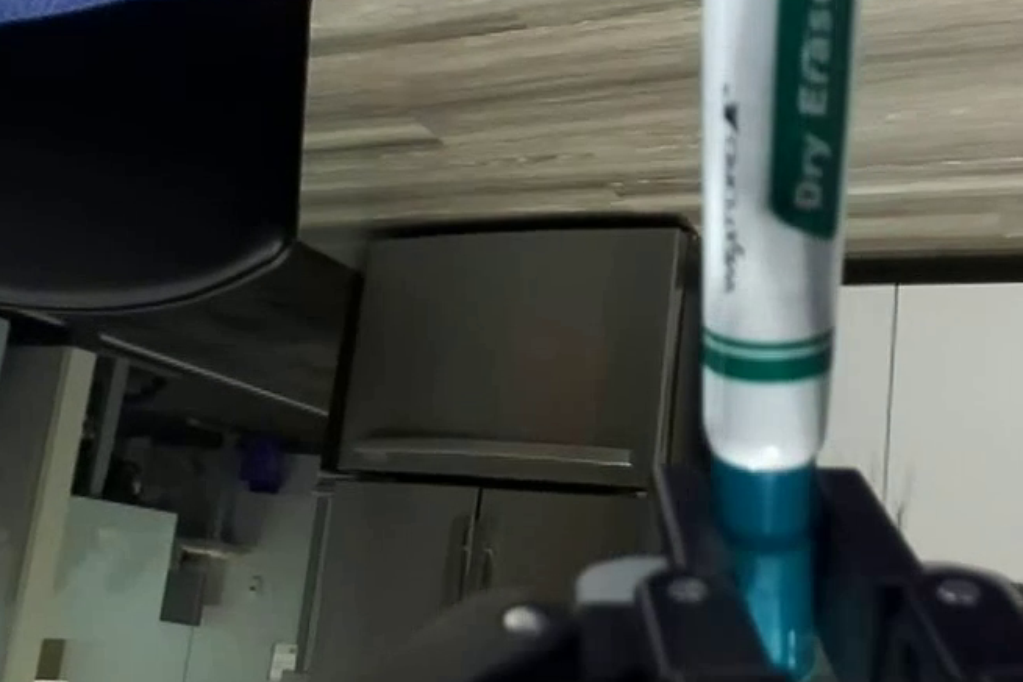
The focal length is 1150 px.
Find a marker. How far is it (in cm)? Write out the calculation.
Position in the image: (780, 166)
Edge pixels: (703, 266), (837, 266)
Apparent size = 837 - 703 = 134 px
True size: about 1.6 cm
Depth = focal length * true size / apparent size = 1150 * 1.6 / 134 = 13.7 cm
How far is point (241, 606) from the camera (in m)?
5.825
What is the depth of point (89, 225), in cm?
81.8
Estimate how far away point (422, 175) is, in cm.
285.0
